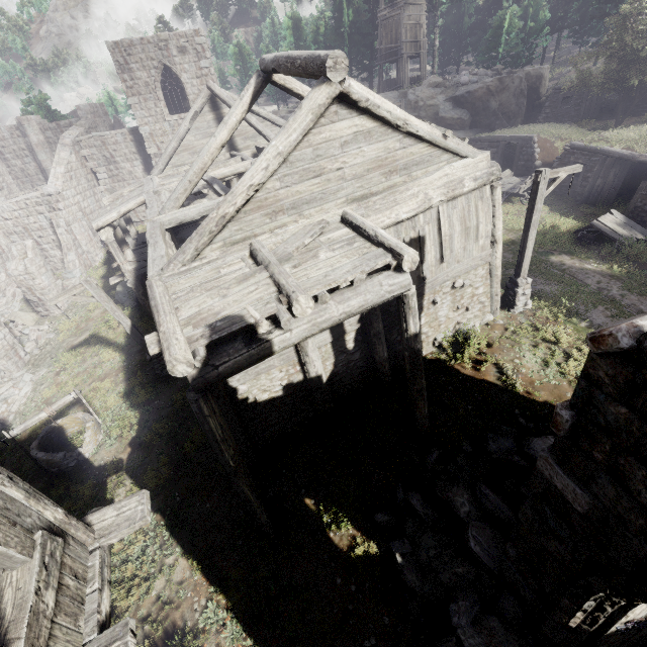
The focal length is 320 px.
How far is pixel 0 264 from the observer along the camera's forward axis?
21516mm

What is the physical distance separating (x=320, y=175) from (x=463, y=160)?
4127 millimetres

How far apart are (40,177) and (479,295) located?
36.6 m

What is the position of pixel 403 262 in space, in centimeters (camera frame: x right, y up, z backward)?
(152, 116, -614)

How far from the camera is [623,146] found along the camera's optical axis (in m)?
16.2

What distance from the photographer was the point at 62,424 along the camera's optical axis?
1216 cm

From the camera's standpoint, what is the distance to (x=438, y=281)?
32.4 feet

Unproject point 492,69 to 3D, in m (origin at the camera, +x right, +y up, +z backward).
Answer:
(16.01, 24.04, -30.59)

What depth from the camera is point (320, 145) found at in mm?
6629

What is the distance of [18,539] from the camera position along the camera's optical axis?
3.14 metres

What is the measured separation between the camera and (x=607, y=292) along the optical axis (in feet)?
40.0

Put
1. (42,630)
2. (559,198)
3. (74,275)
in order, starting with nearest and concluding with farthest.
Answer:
(42,630)
(559,198)
(74,275)

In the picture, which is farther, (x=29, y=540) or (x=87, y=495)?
(x=87, y=495)

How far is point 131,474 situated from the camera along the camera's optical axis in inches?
415

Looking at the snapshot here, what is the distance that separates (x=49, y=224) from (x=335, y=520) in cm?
2588

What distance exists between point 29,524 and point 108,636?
1428 millimetres

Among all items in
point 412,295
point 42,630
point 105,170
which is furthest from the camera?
point 105,170

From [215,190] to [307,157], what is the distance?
6264 mm

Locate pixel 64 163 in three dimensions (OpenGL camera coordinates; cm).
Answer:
(-1781, 1101, -2222)

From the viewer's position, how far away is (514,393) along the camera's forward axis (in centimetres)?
947

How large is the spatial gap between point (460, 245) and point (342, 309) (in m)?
5.58

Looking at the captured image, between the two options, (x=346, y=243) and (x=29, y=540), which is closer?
(x=29, y=540)

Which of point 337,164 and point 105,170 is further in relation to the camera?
point 105,170
